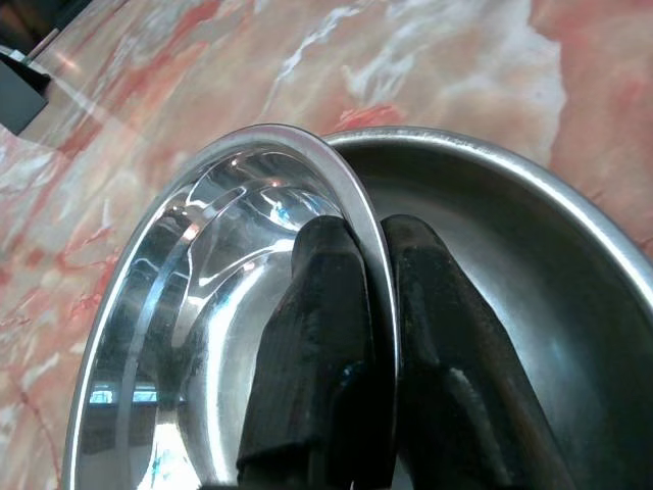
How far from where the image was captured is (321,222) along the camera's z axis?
0.087 m

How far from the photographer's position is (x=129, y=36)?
0.439 meters

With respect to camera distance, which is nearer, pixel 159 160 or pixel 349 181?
pixel 349 181

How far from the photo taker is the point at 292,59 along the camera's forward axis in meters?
0.254

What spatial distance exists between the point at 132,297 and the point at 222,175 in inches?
2.66

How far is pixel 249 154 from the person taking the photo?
137mm

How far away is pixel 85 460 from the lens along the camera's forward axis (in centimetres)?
14.6

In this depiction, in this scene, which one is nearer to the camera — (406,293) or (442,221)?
(406,293)

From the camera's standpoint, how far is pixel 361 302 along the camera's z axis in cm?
6.4

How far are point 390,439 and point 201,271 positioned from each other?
12.8cm

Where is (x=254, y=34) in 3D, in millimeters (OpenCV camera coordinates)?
(-49, -146, 293)

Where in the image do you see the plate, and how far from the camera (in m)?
[532, 264], 0.116 m

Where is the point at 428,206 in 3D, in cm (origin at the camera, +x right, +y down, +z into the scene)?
(3.6, -1.1, 14.0)

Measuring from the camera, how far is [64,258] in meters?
0.293

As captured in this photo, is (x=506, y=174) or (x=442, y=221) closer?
(x=506, y=174)

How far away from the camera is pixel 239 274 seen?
0.171 meters

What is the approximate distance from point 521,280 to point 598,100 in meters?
0.078

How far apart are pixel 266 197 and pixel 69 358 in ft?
0.571
